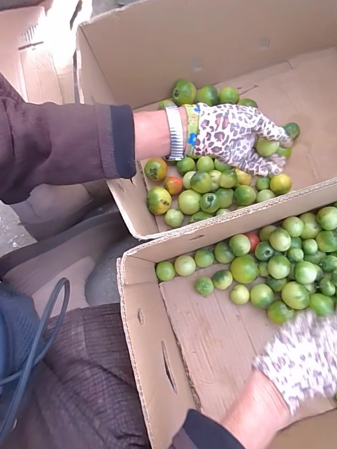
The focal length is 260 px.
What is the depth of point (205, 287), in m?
0.467
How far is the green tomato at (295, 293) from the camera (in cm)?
44.7
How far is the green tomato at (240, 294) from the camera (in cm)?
47.8
